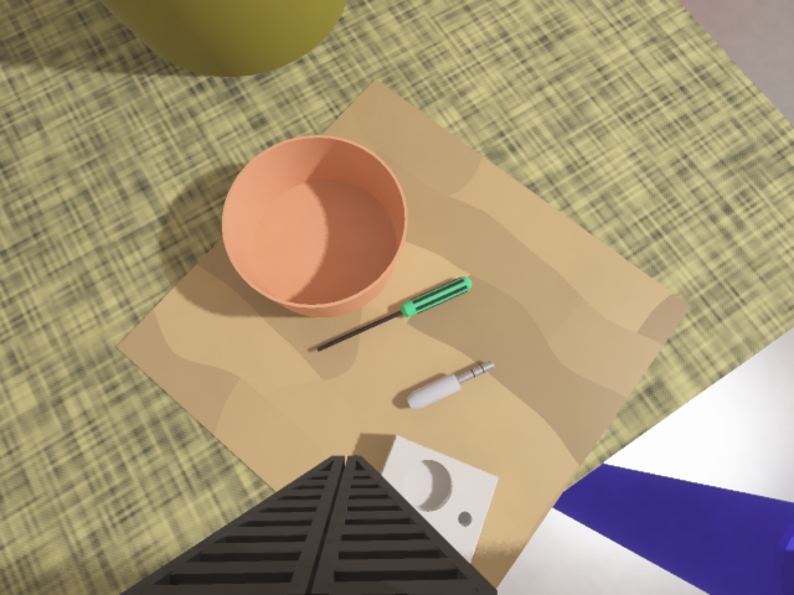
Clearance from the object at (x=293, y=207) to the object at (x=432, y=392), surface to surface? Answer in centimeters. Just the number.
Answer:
7.3
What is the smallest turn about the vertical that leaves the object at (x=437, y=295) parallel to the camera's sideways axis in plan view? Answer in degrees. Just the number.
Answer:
25
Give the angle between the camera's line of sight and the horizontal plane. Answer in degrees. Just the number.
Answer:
76
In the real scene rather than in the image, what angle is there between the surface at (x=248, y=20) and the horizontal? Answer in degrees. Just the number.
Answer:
81
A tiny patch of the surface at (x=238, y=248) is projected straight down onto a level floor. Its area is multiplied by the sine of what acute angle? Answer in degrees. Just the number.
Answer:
5
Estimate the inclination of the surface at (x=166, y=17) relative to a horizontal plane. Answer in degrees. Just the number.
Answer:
81
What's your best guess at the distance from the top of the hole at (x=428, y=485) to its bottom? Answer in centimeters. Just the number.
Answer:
1.1
